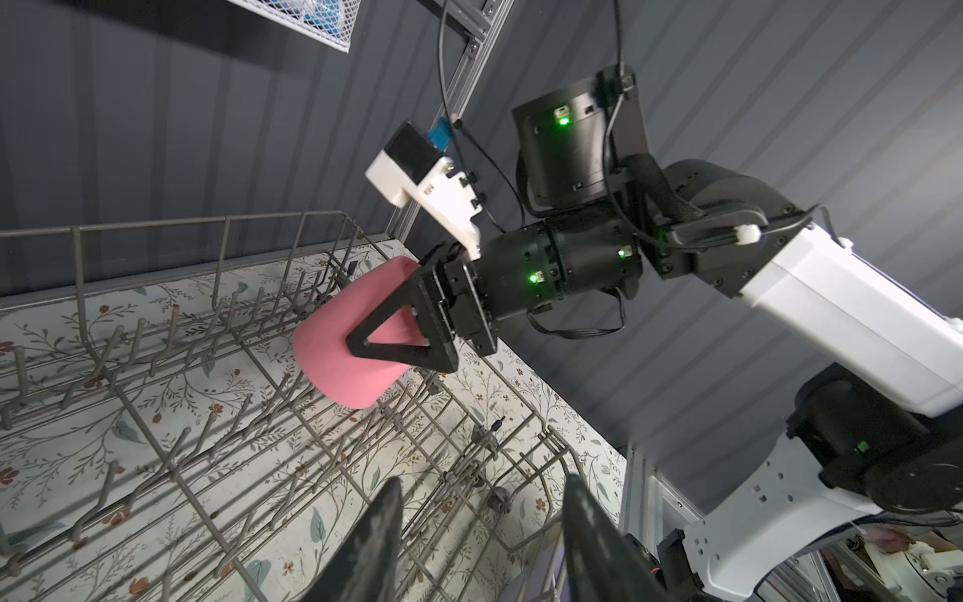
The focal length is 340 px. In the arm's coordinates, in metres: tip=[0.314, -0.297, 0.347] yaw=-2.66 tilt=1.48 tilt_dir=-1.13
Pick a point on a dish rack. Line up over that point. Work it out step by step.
Dish rack: at (242, 481)
Going straight down, the gripper lands: below the picture
Error right in the picture ~ -0.101 m
Error up in the picture ~ 0.149 m
Picture right, in the arm's axes = (cos(yaw), sin(yaw)) = (cos(-2.66), sin(-2.66)) = (-0.886, -0.463)
Picture up, in the arm's axes = (-sin(yaw), cos(yaw)) = (0.463, -0.886)
Move = error right * picture right + error up * picture up = -0.101 * (-0.886, -0.463) + 0.149 * (0.463, -0.886) = (0.158, -0.085) m
New position = tip + move = (0.314, -0.297) + (0.158, -0.085) = (0.472, -0.382) m
Distance to move = sqrt(0.158**2 + (-0.085)**2) = 0.179 m
Lined up to begin with (within 0.02 m)? 0.179 >= 0.02, so no
